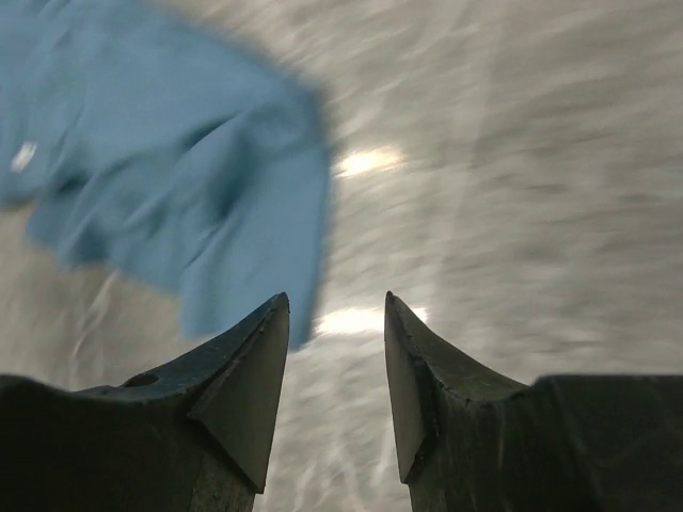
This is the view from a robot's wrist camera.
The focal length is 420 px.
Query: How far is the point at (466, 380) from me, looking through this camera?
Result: 0.075 m
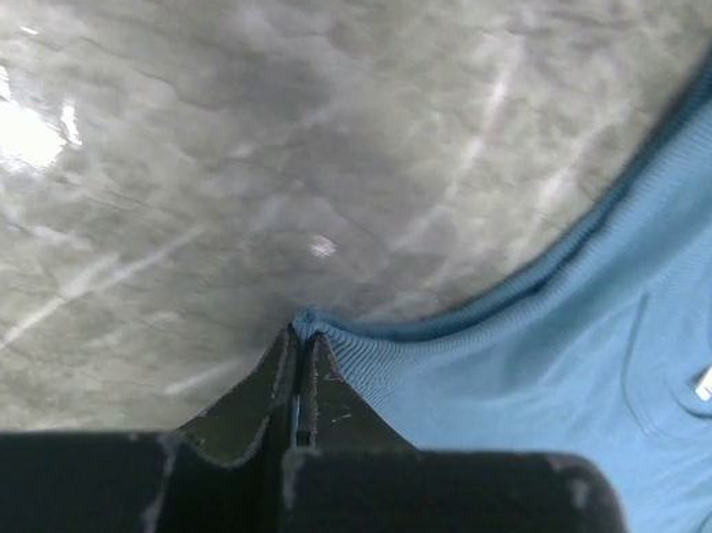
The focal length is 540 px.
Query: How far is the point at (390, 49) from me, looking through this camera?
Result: 0.129 m
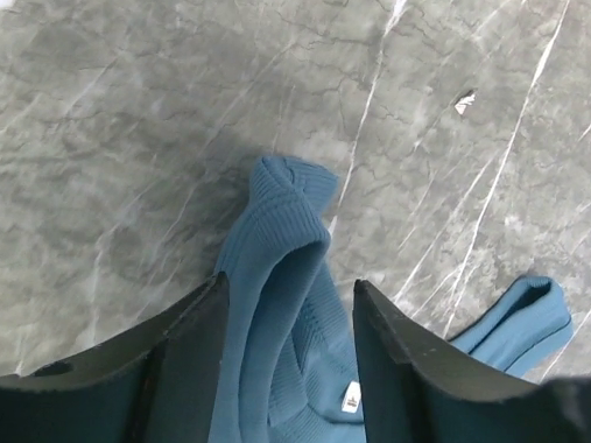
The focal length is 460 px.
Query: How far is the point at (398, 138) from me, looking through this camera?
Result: 0.207 m
